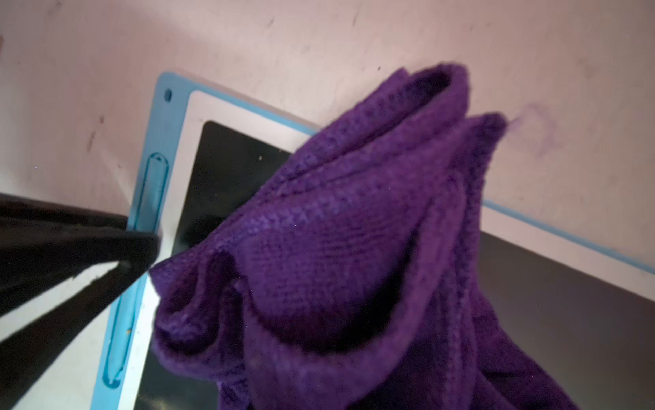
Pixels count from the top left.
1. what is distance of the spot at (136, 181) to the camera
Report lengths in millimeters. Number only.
108
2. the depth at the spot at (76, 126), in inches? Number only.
4.2
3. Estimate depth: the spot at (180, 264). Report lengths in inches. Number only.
3.2
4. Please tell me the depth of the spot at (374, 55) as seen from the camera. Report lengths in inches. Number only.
3.6
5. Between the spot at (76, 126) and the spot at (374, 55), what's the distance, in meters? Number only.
0.139
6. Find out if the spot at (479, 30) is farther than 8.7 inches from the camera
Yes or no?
no
